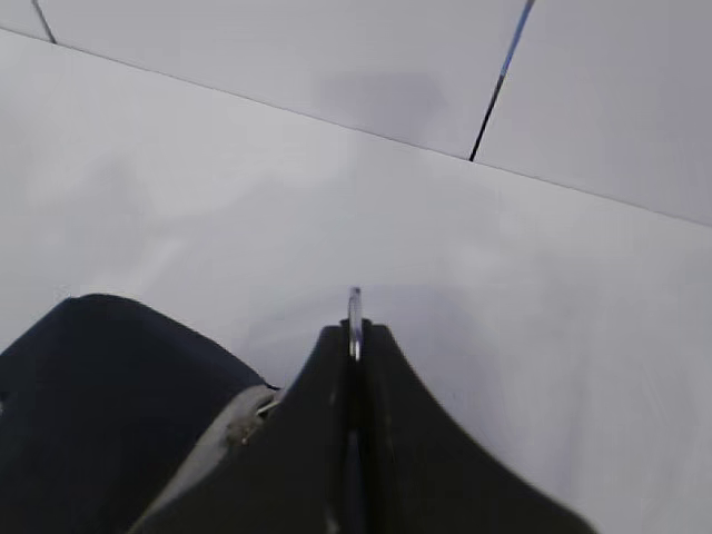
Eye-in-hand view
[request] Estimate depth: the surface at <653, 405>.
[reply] approx. 14.4 in
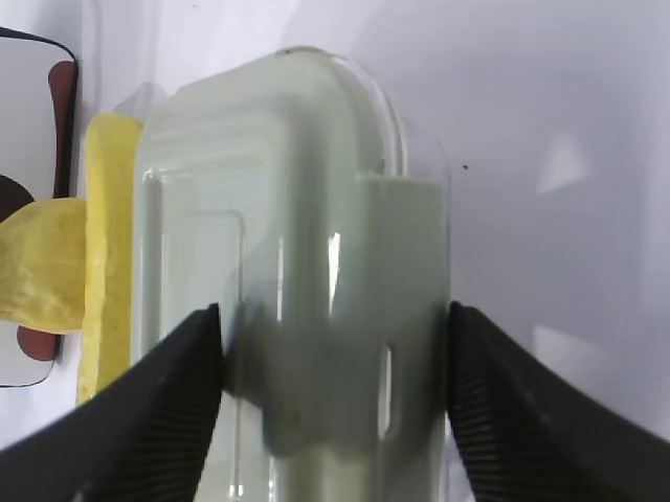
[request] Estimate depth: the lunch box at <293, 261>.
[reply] approx. 3.8 in
